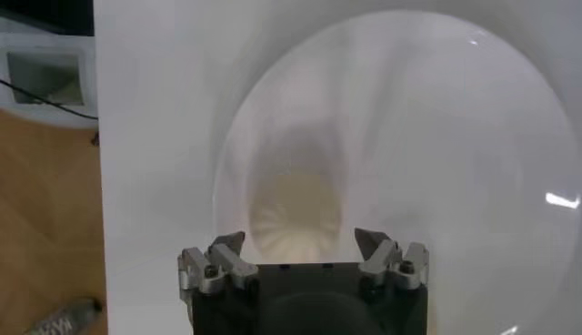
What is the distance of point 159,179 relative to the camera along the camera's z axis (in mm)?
269

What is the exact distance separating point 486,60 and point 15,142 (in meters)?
1.302

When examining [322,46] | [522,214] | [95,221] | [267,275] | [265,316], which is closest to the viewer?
[265,316]

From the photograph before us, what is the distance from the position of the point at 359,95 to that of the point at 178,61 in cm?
16.2

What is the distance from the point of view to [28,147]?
0.982 m

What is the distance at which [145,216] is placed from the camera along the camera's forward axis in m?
0.271

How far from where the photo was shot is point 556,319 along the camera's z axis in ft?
0.970

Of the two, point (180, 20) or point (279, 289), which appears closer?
point (279, 289)

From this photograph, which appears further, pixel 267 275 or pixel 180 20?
pixel 180 20

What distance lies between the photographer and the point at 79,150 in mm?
988

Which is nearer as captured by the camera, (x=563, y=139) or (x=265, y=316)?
(x=265, y=316)

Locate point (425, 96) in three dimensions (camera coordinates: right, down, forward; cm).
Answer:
(11.8, -6.8, 26.7)

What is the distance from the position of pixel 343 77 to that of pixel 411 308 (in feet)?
0.618

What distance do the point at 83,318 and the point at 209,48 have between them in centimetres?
115.6

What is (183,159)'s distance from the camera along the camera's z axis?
26.9 centimetres

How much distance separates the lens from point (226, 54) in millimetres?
264

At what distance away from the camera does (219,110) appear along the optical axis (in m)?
0.267

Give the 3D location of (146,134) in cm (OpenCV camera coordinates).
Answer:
(-13.0, -3.4, 26.6)

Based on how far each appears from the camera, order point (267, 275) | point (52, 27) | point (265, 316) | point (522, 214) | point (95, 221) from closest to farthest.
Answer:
point (265, 316) → point (267, 275) → point (522, 214) → point (52, 27) → point (95, 221)

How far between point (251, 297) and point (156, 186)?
0.554 ft

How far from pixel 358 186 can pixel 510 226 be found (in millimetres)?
152

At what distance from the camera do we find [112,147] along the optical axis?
265 mm

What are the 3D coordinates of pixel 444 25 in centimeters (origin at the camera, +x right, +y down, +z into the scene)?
(12.5, -12.1, 24.5)
